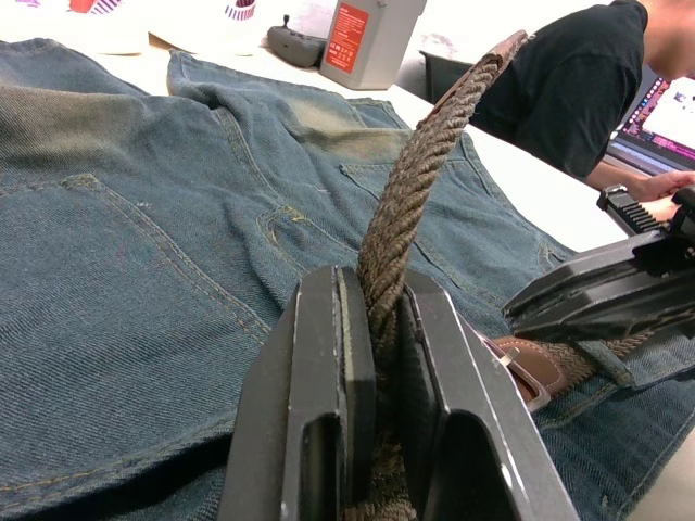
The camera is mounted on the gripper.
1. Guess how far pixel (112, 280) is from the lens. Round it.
18 centimetres.
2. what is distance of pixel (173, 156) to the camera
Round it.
29 centimetres.
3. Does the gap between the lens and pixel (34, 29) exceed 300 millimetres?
Yep.
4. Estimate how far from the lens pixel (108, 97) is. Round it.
26 centimetres.
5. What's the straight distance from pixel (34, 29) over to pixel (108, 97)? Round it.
25 centimetres.
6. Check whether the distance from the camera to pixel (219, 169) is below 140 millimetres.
Nope.
